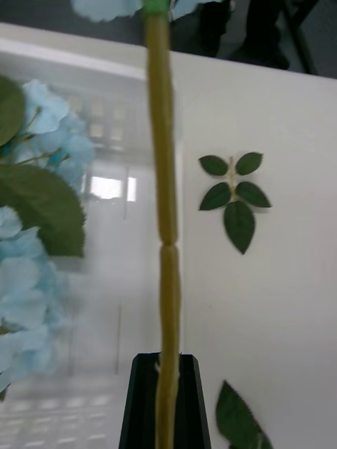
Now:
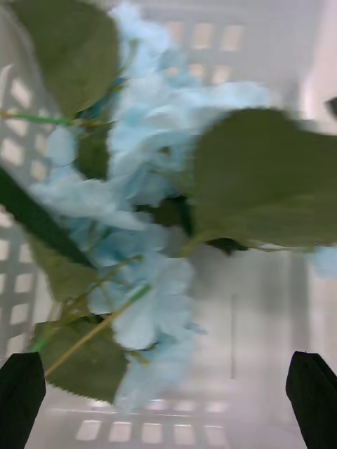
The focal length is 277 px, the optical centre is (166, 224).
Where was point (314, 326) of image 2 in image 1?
[183, 328]
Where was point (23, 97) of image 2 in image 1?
out of view
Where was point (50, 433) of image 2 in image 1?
out of view
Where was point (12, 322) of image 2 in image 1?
out of view
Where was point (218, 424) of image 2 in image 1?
[100, 412]
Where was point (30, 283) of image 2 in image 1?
out of view
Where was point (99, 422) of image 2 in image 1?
out of view
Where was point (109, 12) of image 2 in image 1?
[21, 85]
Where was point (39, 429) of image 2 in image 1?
out of view
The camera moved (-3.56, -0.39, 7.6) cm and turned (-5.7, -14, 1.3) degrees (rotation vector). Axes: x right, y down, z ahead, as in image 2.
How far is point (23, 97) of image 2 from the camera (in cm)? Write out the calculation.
Match in image 1: out of view, so can't triangulate
Depth ≈ 22.5 cm
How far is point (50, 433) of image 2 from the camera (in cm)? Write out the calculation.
Match in image 1: out of view, so can't triangulate
Depth ≈ 20.6 cm
